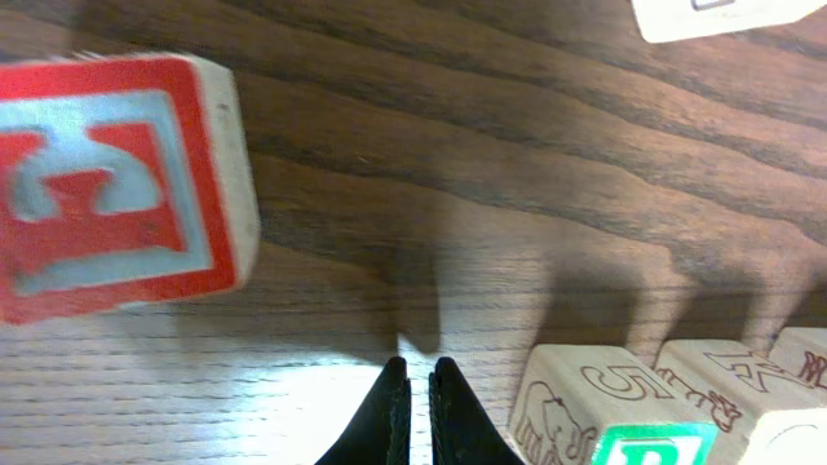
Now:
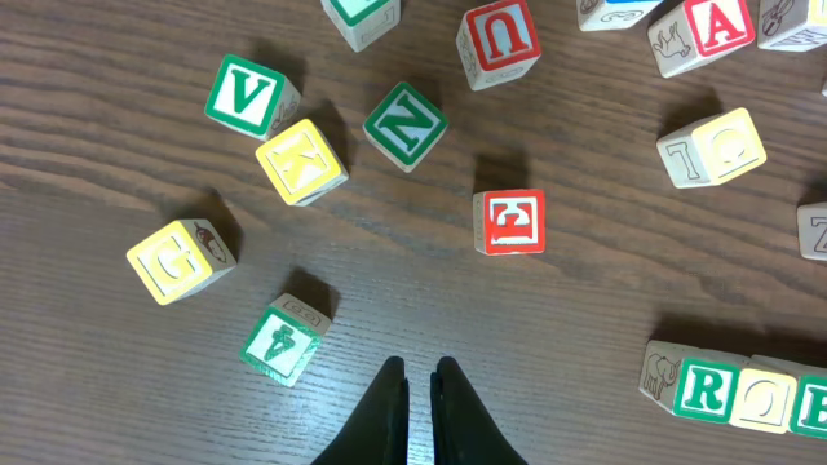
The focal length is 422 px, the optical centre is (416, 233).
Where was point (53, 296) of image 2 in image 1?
out of view
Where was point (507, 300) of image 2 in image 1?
[240, 357]
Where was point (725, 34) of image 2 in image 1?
out of view
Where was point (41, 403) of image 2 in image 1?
out of view
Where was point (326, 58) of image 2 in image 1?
out of view
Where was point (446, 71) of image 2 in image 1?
out of view
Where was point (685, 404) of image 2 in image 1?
out of view
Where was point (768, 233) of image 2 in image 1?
[809, 140]
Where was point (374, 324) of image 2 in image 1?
out of view
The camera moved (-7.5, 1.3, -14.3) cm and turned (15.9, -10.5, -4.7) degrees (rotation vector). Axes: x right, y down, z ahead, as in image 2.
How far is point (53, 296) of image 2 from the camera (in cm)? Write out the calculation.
Same point in image 1: out of view, so can't triangulate
Depth by eye: about 22.1 cm
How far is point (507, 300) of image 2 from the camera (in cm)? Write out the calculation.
Same point in image 1: (240, 357)
Lens distortion: small
Without the rotation = (240, 357) rotated by (-15.9, 10.5, 4.7) degrees = (295, 473)
Shift in x = 295 - 507 = -212 px
Pixels from centre = 295 - 416 = -121 px
Depth = (focal length * move right - pixels from centre * move ahead) / shift = (422 * (-7.5) - (-121) * (-14.3)) / (-212) = (-3165 - 1730.3) / (-212) = -4895.3 / (-212) = 23.1 cm
